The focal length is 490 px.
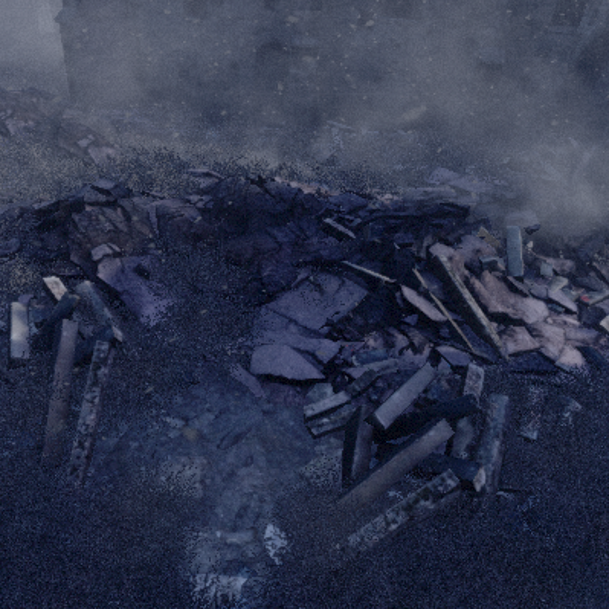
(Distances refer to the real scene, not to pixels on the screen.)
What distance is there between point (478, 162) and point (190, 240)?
24.6 feet

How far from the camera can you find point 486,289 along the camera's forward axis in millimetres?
7044

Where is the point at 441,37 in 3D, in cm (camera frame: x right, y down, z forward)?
(338, -659, 1238)

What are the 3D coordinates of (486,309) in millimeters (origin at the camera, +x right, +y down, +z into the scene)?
(2457, 72, 6721)

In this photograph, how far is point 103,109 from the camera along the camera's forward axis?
12116 millimetres

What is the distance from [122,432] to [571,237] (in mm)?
7726

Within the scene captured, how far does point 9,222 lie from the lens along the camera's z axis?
735cm

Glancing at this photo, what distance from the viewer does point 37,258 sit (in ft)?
21.5

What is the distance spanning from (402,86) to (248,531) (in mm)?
12102

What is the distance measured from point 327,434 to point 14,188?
693 cm

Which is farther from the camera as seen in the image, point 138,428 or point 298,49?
point 298,49

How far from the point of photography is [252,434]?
494 cm

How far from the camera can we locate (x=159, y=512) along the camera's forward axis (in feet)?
13.2

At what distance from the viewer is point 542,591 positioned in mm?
3851

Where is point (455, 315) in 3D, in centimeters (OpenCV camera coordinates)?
(203, 15, 666)

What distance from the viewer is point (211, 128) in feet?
40.4

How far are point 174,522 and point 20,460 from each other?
5.53ft

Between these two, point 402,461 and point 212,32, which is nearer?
point 402,461

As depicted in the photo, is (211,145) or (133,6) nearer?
(211,145)

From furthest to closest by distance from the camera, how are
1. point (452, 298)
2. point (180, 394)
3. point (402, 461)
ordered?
point (452, 298)
point (180, 394)
point (402, 461)

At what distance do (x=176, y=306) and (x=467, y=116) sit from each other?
936 centimetres

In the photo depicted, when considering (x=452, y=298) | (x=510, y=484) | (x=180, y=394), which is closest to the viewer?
(x=510, y=484)

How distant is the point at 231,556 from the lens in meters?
3.95
